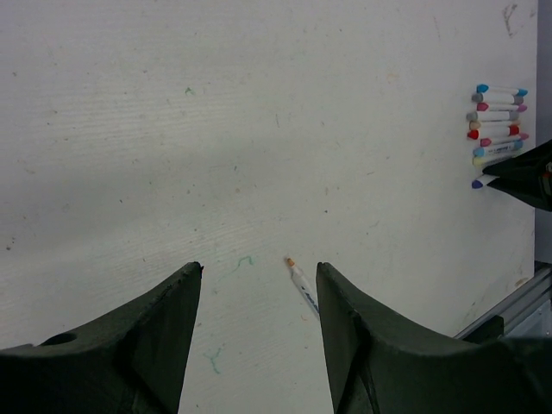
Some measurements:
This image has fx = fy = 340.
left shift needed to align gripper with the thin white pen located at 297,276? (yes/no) no
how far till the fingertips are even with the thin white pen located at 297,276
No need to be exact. 3 in
